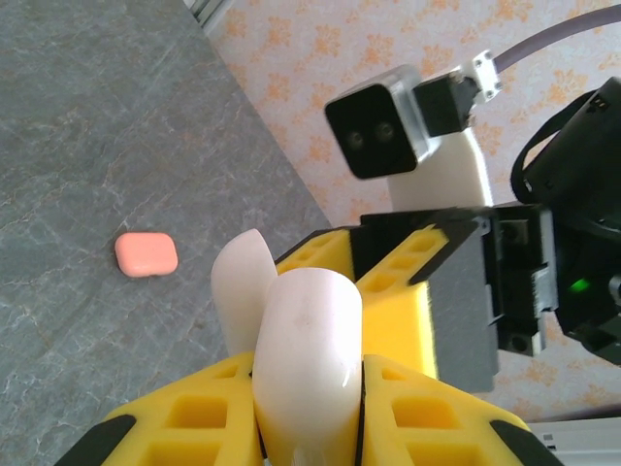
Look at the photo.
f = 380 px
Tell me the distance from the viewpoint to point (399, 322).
11.0 cm
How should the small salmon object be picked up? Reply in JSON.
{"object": "small salmon object", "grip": "gentle pinch on opposite sides", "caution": "smooth and rounded, may slip"}
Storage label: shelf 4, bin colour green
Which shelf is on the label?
Shelf 4
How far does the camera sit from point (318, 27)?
65.1 cm
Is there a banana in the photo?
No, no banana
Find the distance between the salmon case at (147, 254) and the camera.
36.8 cm
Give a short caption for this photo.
Robot grippers over a grey marbled surface
